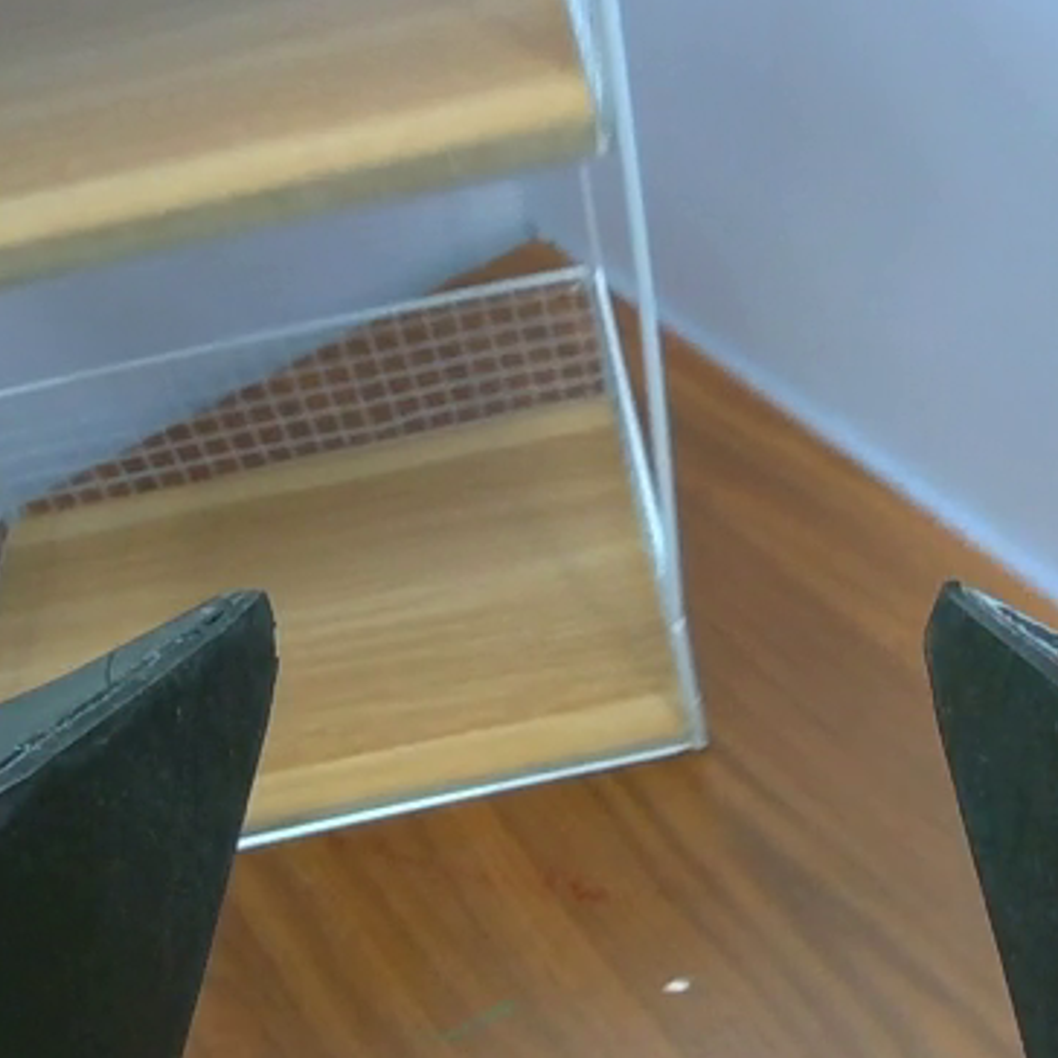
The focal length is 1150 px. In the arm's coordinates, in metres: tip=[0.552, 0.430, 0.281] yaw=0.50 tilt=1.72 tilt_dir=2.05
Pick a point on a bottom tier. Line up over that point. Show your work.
Bottom tier: at (457, 576)
Going straight down, the gripper lands: below the picture
Error right in the picture ≈ -0.092 m
Error up in the picture ≈ 0.242 m
Picture right, in the arm's axes = (cos(yaw), sin(yaw)) = (cos(0.50), sin(0.50)) = (0.878, 0.479)
Picture up, in the arm's axes = (-sin(yaw), cos(yaw)) = (-0.479, 0.878)
Move = error right · picture right + error up · picture up = -0.092 · (0.878, 0.479) + 0.242 · (-0.479, 0.878) = (-0.197, 0.168) m
Goal = tip + move = (0.552, 0.430) + (-0.197, 0.168) = (0.355, 0.598) m
Distance to move = √((-0.197)² + 0.168²) = 0.259 m
Already lined up (within 0.02 m)? 0.259 ≥ 0.02, so no
